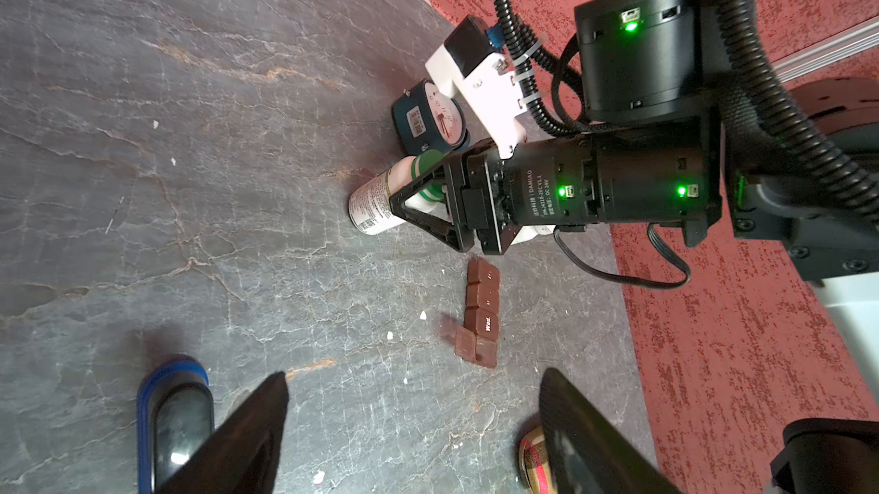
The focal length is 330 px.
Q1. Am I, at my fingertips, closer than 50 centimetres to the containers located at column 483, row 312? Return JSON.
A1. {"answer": true}

